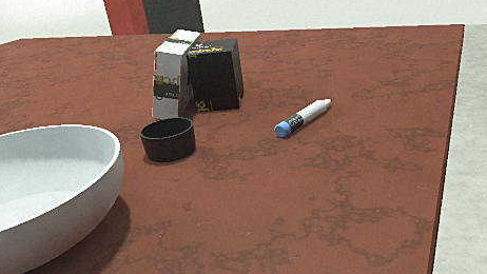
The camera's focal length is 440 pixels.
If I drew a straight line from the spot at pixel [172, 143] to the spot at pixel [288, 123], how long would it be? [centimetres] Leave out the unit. 10.9
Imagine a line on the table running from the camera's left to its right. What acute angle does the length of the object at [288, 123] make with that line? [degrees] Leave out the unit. 49
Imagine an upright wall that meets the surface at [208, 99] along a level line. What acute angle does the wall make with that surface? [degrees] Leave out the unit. 0
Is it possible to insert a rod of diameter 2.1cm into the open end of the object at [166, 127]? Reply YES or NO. YES.
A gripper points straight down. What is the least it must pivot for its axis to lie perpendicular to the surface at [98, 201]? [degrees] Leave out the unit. 80
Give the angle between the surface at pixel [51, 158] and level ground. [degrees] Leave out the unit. 60
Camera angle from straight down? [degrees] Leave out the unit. 66
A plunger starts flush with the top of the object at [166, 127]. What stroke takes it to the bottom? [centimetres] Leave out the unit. 1.8
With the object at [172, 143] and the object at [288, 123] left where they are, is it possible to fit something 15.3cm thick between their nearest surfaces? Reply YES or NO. NO.
